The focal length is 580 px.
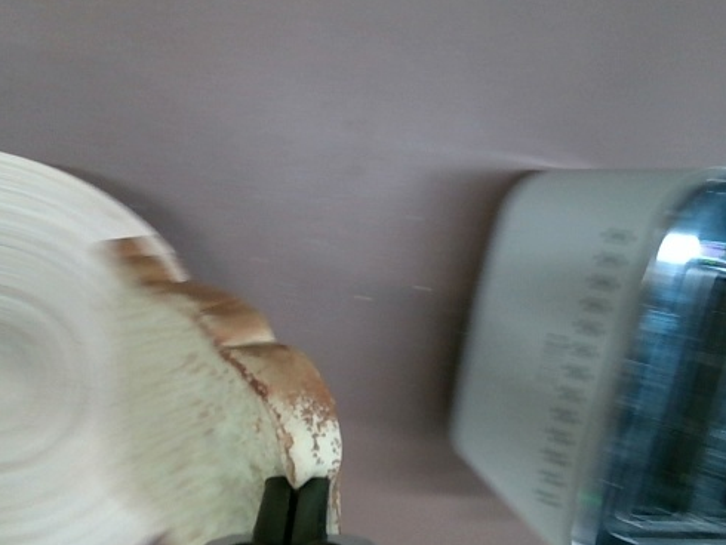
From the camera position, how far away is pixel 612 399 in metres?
0.302

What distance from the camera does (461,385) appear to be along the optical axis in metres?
0.449

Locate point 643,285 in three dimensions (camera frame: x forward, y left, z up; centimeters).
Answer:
(29.7, -14.2, -0.7)

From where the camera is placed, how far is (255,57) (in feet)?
1.266

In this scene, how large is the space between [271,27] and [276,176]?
0.098 meters

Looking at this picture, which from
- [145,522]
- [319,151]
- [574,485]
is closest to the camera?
[145,522]

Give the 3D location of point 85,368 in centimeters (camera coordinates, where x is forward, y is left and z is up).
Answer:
(34.6, 17.4, -6.0)

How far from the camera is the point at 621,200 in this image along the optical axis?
1.075ft

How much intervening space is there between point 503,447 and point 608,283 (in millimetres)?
136

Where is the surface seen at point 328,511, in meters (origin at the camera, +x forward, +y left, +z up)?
(0.140, 0.009, -0.060)

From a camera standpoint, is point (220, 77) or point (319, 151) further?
point (319, 151)

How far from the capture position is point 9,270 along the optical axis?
0.329 metres

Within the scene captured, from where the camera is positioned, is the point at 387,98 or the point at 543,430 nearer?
the point at 543,430

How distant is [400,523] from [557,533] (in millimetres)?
187

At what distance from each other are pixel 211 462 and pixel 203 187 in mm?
243

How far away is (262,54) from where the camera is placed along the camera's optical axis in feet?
1.269

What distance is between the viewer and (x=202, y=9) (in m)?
0.371

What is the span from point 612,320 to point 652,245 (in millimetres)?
43

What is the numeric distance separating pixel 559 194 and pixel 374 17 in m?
0.176

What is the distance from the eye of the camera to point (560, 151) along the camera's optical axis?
468 millimetres

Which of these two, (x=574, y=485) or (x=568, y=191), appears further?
(x=568, y=191)

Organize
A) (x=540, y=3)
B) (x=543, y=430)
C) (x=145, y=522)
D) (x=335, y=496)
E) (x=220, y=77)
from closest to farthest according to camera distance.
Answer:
(x=335, y=496) < (x=145, y=522) < (x=543, y=430) < (x=220, y=77) < (x=540, y=3)

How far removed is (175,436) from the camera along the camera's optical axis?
7.62 inches
